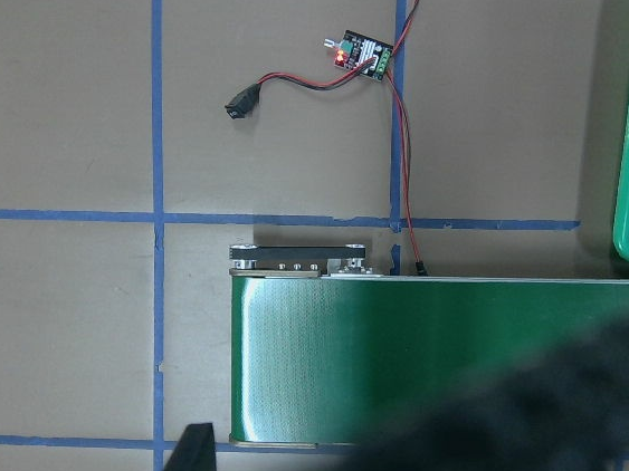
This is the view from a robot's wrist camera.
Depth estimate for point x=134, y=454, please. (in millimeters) 543 millimeters
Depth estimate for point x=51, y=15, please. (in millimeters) 523 millimeters
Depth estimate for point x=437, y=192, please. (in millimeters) 517 millimeters
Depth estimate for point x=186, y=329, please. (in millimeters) 534 millimeters
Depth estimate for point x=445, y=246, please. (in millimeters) 519 millimeters
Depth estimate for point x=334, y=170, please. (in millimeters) 519 millimeters
